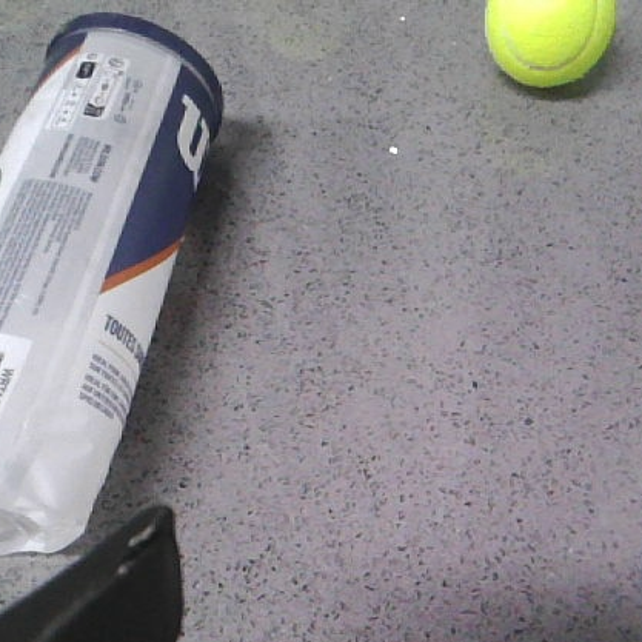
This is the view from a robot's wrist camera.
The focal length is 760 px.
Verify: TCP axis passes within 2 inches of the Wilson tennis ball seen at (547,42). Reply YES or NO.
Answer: NO
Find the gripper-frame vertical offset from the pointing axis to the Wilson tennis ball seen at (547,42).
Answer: up by 3.2 inches
